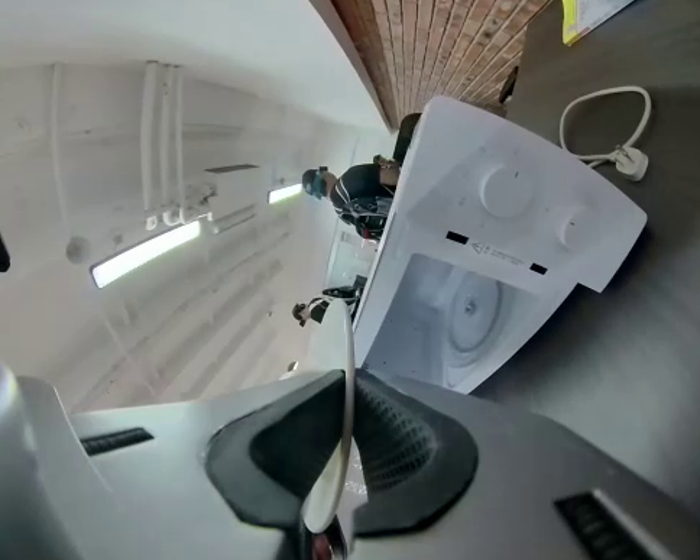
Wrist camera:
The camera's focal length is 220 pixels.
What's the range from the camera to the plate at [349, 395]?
approximately 10.3cm
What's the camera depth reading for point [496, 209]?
approximately 14.4cm
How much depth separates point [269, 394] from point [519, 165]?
approximately 4.7cm
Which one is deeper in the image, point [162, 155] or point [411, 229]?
point [162, 155]
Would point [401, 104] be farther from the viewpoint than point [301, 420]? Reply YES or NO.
YES
